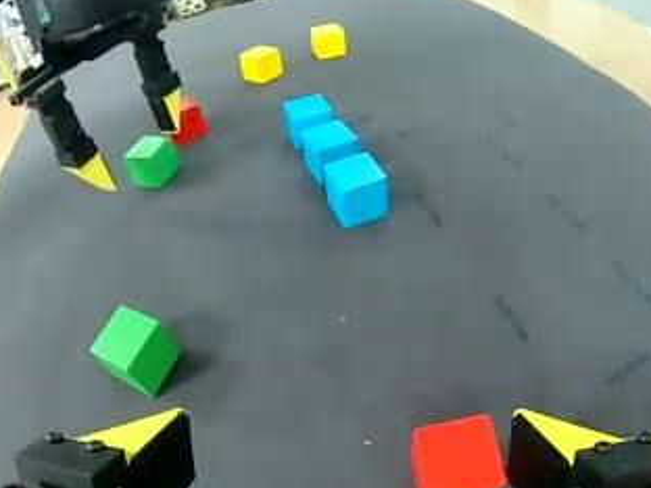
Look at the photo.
What would you say the width of the blue cube at (x=355, y=182) is, in inches? Return JSON.

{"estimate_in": 1.4}

What's the depth to the yellow cube at (x=326, y=36), in inches? Return JSON.

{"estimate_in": 16.9}

Estimate the true distance between the green cube at (x=136, y=349) and the yellow cube at (x=326, y=36). Give it in inches. Return JSON.

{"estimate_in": 15.0}

